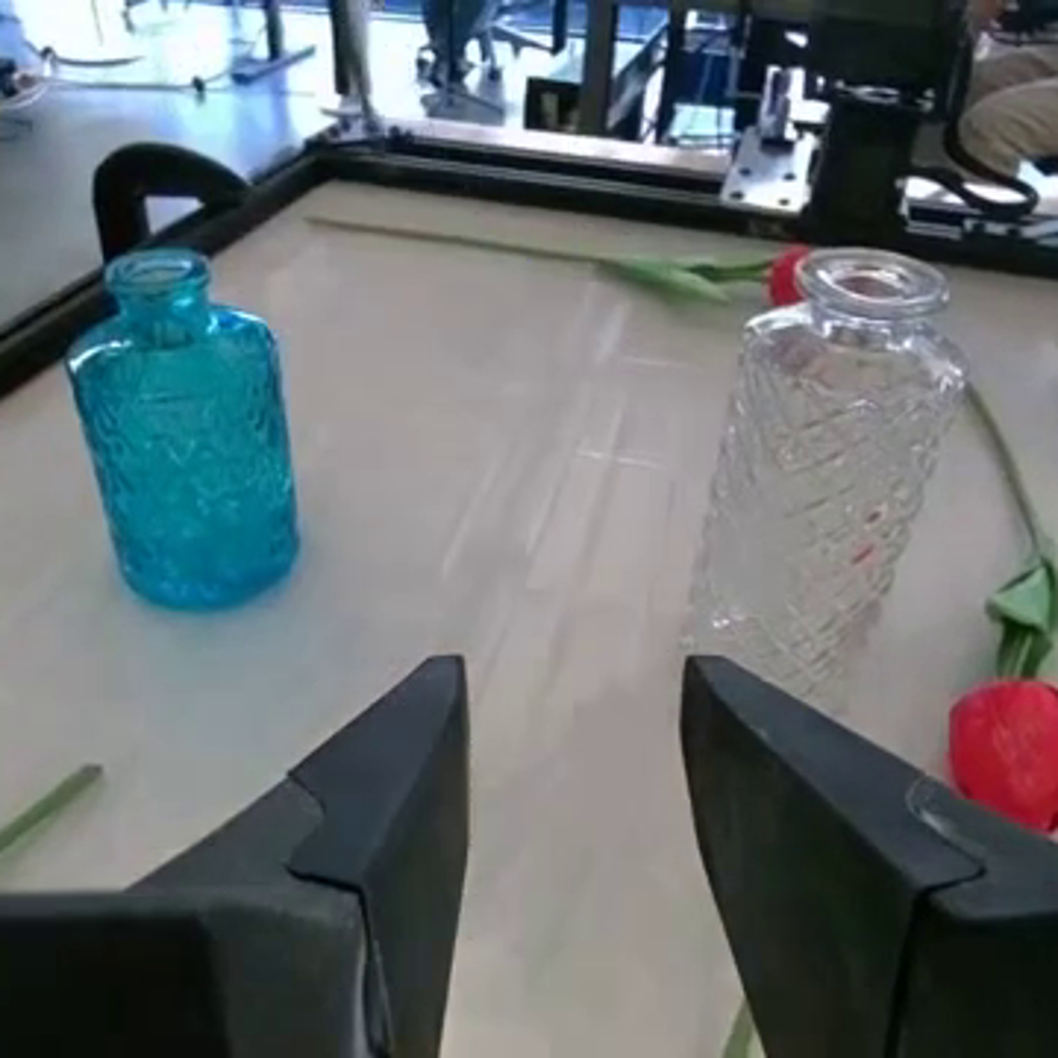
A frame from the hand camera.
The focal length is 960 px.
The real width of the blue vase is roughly 0.059 meters.
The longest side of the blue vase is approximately 0.113 meters.
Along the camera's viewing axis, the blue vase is 0.285 meters out.
